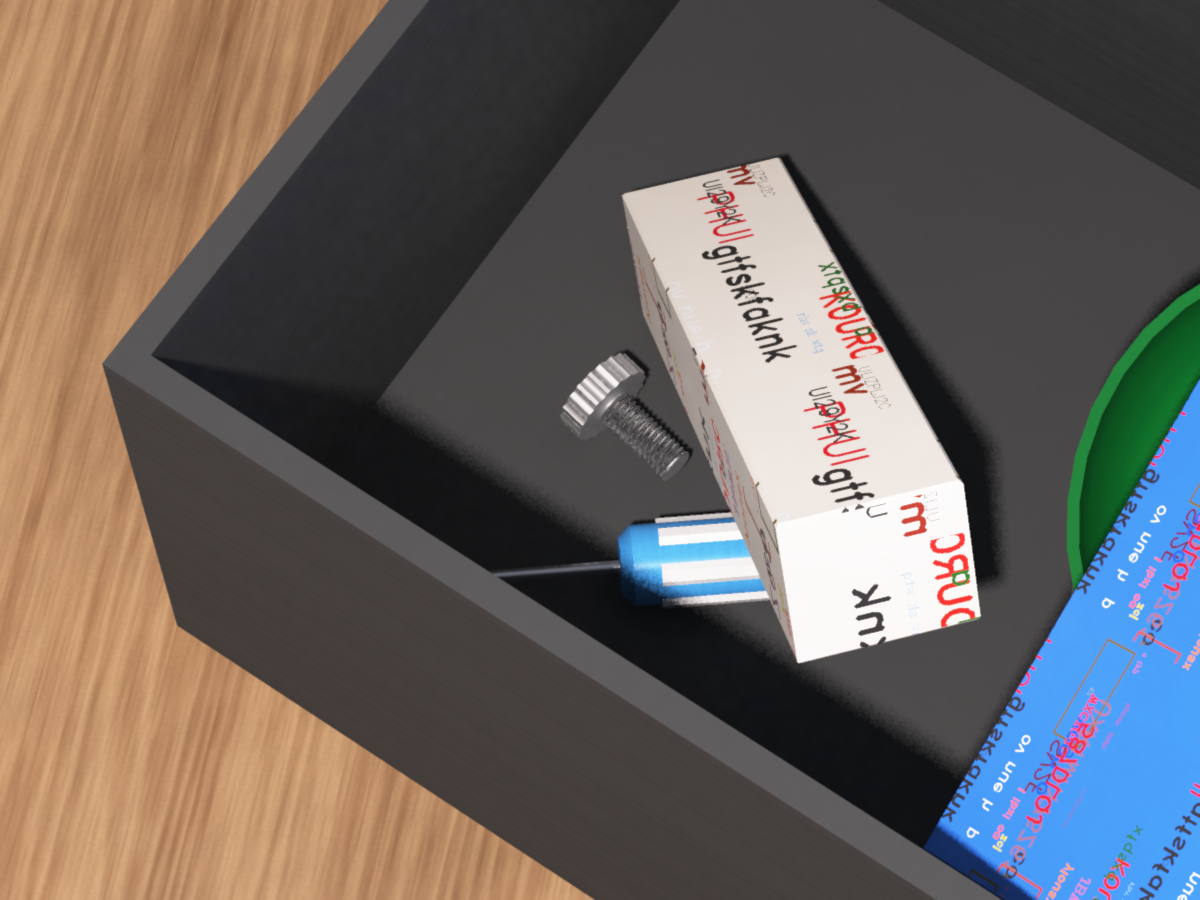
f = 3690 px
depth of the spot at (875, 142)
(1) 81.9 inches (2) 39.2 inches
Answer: (2) 39.2 inches
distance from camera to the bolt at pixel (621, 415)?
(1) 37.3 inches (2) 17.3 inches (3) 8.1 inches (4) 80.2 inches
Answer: (1) 37.3 inches
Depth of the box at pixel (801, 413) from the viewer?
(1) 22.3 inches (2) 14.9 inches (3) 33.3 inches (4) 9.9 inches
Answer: (3) 33.3 inches
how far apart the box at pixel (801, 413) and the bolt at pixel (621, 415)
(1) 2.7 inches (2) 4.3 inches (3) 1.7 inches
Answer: (2) 4.3 inches
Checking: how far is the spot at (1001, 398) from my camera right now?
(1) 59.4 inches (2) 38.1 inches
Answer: (2) 38.1 inches
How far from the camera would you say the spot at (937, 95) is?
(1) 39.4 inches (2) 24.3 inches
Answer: (1) 39.4 inches
